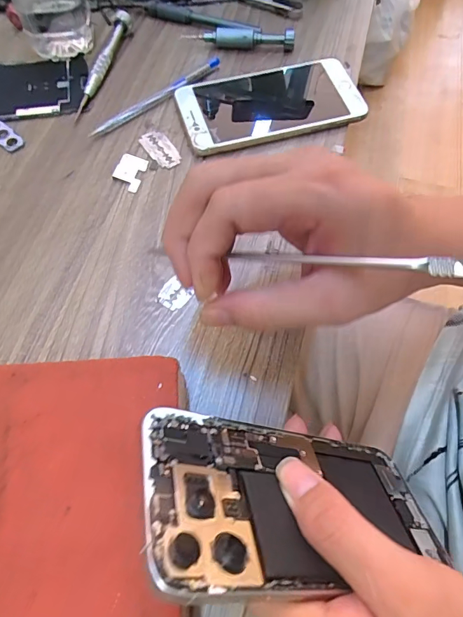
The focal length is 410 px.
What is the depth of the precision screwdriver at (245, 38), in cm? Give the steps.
Opposite edges: (182, 37), (294, 39)
Actual size parallel to the image plane ≈ 10.7 cm
Apparent size = √((294 - 182)² + (39 - 37)²) = 112 px
Distance from the camera = focal length · actual size / apparent size = 410 · 10.7 / 112 = 39.2 cm
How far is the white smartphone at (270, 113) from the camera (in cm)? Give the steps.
Opposite edges: (182, 124), (357, 87)
Actual size parallel to the image plane ≈ 15.5 cm
Apparent size = √((357 - 182)² + (124 - 87)²) = 179 px
Distance from the camera = focal length · actual size / apparent size = 410 · 15.5 / 179 = 35.5 cm
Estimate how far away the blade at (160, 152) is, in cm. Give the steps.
Opposite edges: (146, 133), (174, 167)
Actual size parallel to the image plane ≈ 3.6 cm
Apparent size = √((174 - 146)² + (167 - 133)²) = 44 px
Distance from the camera = focal length · actual size / apparent size = 410 · 3.6 / 44 = 33.5 cm
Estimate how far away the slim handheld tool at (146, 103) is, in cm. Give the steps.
Opposite edges: (91, 136), (220, 61)
Actual size parallel to the image plane ≈ 13.0 cm
Apparent size = √((220 - 91)² + (136 - 61)²) = 149 px
Distance from the camera = focal length · actual size / apparent size = 410 · 13.0 / 149 = 35.8 cm
